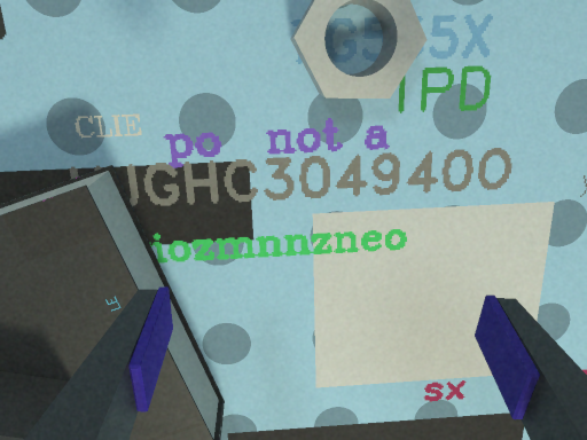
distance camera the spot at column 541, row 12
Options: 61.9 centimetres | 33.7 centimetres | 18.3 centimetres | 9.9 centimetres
18.3 centimetres
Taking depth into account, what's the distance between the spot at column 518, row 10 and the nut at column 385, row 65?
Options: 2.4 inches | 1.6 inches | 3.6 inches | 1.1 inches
2.4 inches
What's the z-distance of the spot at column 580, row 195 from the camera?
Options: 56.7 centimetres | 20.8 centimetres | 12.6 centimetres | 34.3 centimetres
20.8 centimetres
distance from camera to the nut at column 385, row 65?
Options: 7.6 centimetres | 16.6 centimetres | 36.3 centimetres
16.6 centimetres
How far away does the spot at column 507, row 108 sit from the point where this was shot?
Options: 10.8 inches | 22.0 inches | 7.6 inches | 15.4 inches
7.6 inches
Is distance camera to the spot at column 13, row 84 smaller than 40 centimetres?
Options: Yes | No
Yes
